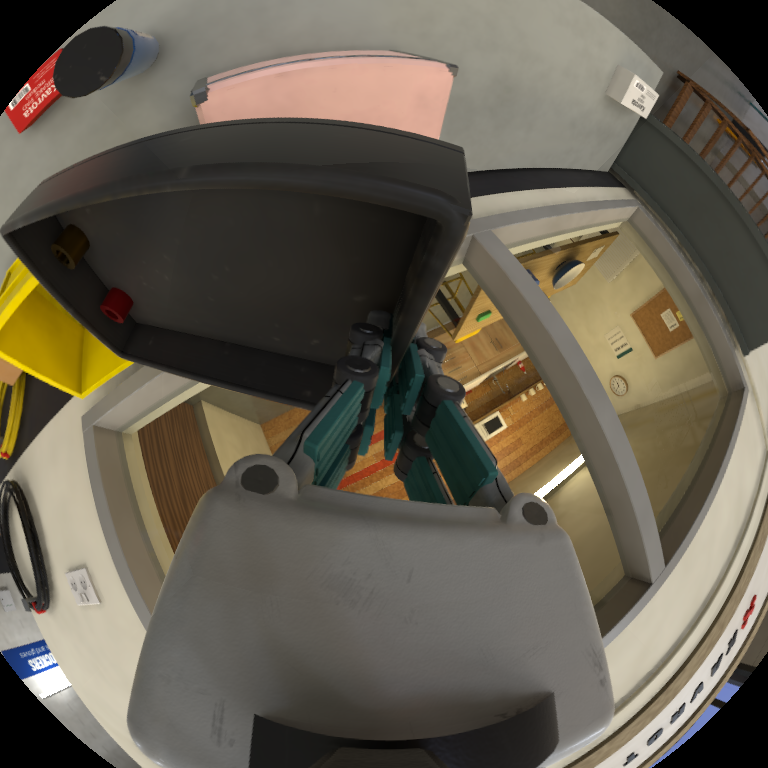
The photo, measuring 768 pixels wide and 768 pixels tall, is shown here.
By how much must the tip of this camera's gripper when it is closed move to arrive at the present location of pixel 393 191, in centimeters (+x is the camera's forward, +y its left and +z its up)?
(-9.8, 0.0, 3.2)

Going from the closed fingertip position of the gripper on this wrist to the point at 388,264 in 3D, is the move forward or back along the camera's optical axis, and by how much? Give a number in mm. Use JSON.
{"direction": "back", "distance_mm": 24}

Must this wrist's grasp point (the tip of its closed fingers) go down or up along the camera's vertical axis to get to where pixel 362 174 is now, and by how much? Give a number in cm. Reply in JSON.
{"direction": "up", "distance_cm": 3.7}

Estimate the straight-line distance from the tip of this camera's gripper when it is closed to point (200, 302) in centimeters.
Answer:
15.1

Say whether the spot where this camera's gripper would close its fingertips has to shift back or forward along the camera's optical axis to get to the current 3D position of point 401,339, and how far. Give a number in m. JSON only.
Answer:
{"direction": "back", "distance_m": 0.044}

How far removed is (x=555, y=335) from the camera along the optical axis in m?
0.405

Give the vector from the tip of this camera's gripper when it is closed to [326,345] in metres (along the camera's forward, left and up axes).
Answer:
(0.059, 0.045, 0.020)

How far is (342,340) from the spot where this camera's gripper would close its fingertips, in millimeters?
62

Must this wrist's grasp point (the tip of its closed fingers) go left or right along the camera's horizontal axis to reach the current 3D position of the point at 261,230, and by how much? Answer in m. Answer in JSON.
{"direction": "left", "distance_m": 0.060}

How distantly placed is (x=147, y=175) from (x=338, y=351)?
0.578 ft

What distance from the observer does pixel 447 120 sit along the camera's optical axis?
1.254 feet

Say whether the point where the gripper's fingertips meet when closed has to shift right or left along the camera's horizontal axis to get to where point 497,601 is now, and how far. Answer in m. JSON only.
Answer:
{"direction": "right", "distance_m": 0.018}

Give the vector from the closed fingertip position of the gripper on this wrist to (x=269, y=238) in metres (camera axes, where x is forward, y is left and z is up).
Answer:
(-0.033, 0.057, 0.062)

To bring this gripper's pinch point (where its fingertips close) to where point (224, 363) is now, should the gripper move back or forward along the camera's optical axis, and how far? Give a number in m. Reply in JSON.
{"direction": "forward", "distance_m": 0.072}

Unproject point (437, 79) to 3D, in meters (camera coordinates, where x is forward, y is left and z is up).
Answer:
(0.190, -0.064, 0.364)

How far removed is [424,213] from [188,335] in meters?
0.260

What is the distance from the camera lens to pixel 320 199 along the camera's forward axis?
0.310 feet

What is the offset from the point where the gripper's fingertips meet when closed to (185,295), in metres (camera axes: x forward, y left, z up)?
(0.018, 0.150, 0.057)

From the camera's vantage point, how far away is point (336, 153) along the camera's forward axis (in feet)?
0.179

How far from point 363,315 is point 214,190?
10.9cm
